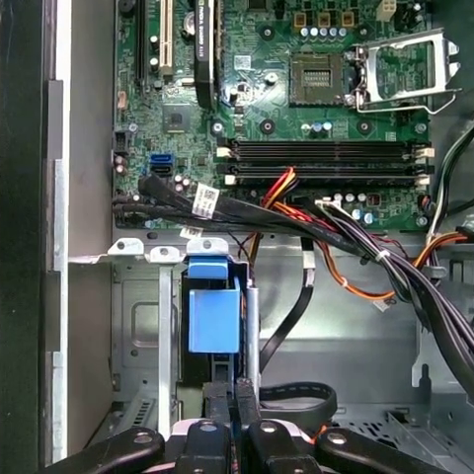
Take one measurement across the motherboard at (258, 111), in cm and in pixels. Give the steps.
Physical span ~ 24.2 cm
Endpoints: (116, 108), (428, 116)
Apparent span = sqrt((428 - 116)**2 + (116 - 108)**2) = 312 px
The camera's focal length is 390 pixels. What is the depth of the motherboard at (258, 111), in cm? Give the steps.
Distance = focal length * physical span / apparent span = 390 * 24.2 / 312 = 30.2 cm
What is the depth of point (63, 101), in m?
0.156
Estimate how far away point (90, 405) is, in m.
0.248
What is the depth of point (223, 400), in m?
0.142
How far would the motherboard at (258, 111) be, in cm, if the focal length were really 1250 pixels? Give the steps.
Distance = focal length * physical span / apparent span = 1250 * 24.2 / 312 = 97.0 cm
